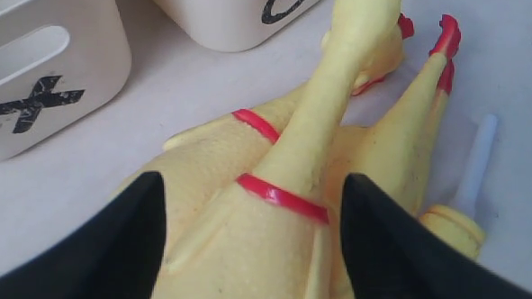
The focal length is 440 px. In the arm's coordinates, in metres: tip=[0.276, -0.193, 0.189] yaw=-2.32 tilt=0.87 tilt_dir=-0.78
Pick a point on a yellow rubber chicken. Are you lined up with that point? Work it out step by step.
Yellow rubber chicken: pixel (250, 260)
Where the gripper would land, going straight down: (247, 256)
Gap right in the image ≈ 0.001 m
Gap up in the image ≈ -0.001 m
Image right, in the arm's axes = (cos(yaw), sin(yaw)) = (cos(-2.32), sin(-2.32)) = (-0.681, -0.732)
Image up, in the arm's axes = (-sin(yaw), cos(yaw)) = (0.732, -0.681)
Move = gap right · image right + gap up · image up = 0.001 · (-0.681, -0.732) + (-0.001) · (0.732, -0.681) = (-0.001, 0.000) m
Goal = tip + move = (0.276, -0.193) + (-0.001, 0.000) = (0.275, -0.193) m
Length of the move = √((-0.001)² + 0.000²) = 0.001 m
Lined up (within 0.02 m)? 0.001 < 0.02, so yes
